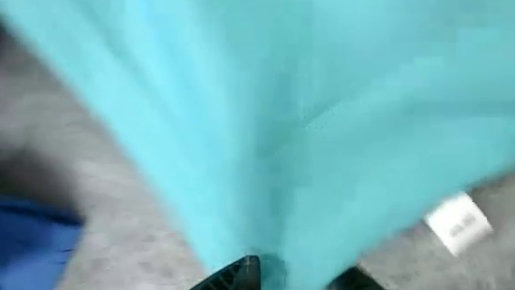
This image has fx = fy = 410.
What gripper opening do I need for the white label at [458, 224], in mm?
15mm
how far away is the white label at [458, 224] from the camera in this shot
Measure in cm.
13.2cm
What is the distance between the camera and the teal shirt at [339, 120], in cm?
12.4cm
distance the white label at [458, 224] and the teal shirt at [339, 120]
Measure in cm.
5.1cm
